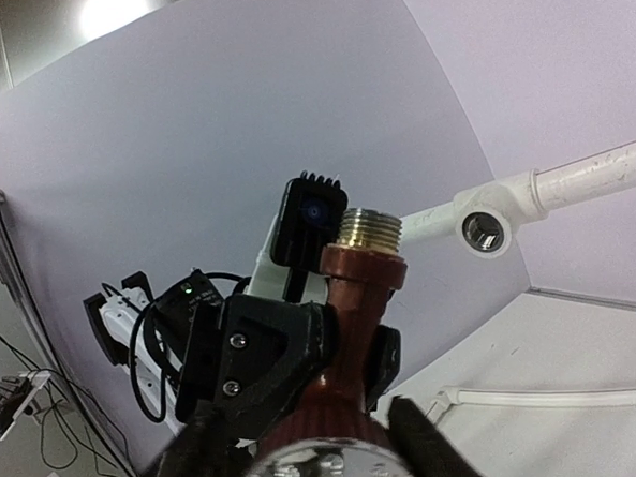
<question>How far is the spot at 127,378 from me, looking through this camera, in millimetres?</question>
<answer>The spot at 127,378 appears at a camera distance of 646 millimeters.</answer>
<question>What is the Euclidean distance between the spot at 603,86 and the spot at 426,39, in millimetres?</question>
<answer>The actual distance between the spot at 603,86 and the spot at 426,39 is close to 467 millimeters.</answer>
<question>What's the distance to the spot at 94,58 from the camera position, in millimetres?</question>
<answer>The camera depth at the spot at 94,58 is 616 millimeters.</answer>
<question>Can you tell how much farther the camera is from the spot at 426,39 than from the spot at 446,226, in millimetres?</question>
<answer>Measured from the camera, the spot at 426,39 sits behind the spot at 446,226 by 539 millimeters.</answer>
